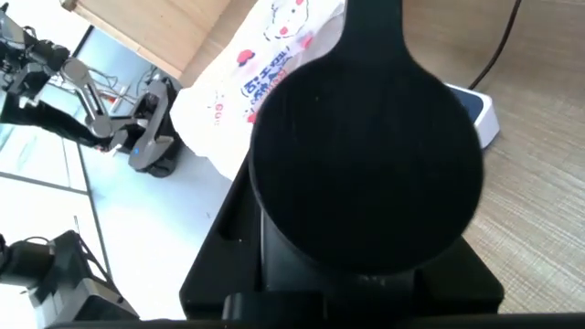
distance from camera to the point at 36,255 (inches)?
22.2 in
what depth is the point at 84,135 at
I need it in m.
2.356 m
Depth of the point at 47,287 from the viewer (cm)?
55.3 cm
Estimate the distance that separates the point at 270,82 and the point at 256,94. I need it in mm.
29 mm
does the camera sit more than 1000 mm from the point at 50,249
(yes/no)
no
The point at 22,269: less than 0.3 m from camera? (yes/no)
no
